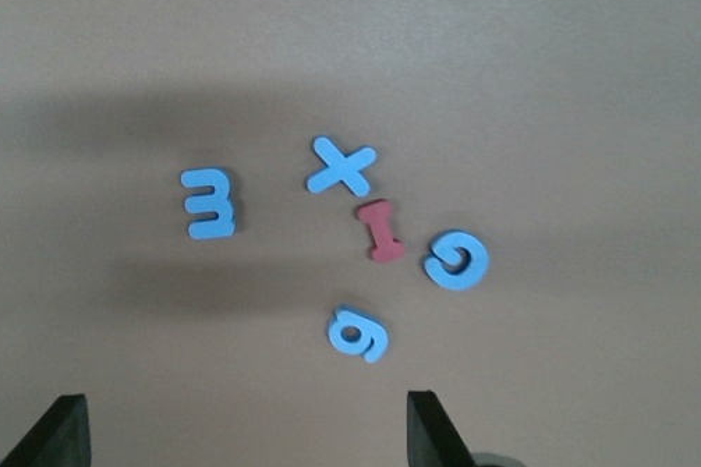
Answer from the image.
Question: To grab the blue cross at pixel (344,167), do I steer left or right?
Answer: Right

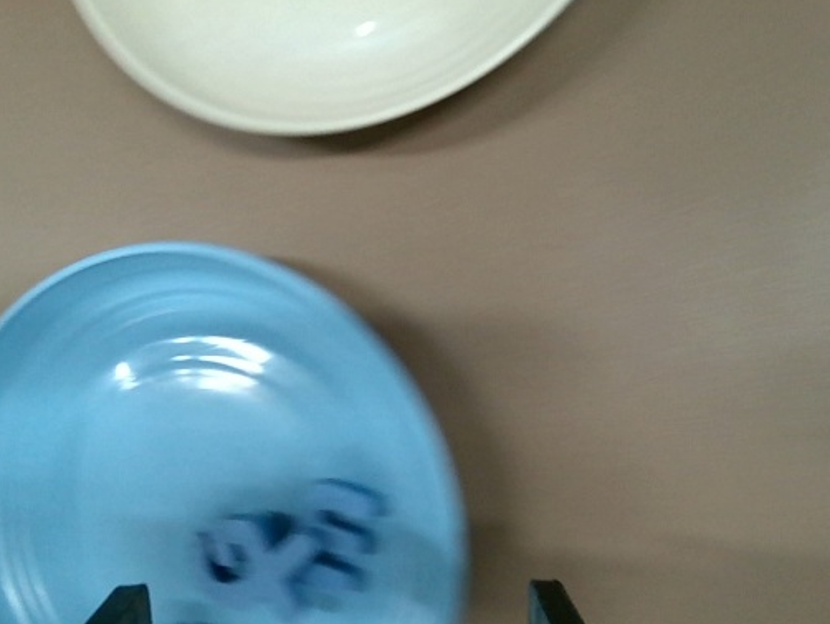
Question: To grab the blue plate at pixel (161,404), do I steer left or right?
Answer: Left

